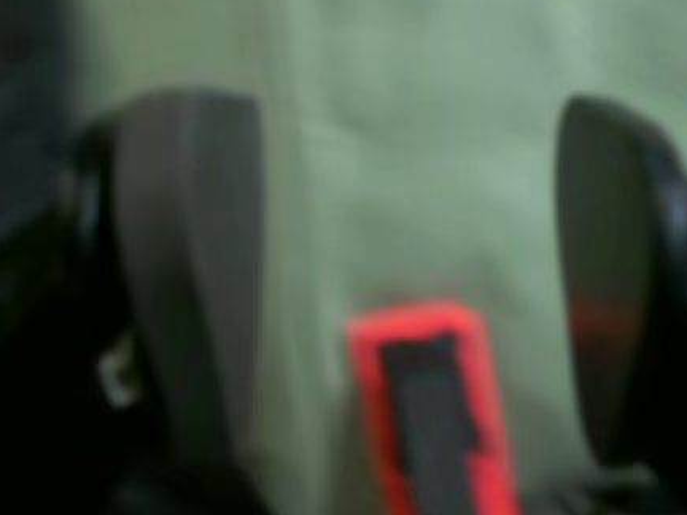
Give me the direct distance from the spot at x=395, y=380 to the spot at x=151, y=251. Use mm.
Estimated: 103 millimetres.

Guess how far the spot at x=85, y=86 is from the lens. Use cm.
It's about 22 centimetres away.

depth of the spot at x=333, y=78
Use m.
0.21 metres from the camera.

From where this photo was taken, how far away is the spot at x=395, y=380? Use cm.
Estimated at 18 centimetres.

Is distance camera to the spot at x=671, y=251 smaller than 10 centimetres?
Yes.

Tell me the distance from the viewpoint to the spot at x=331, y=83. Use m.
Maybe 0.21 metres.

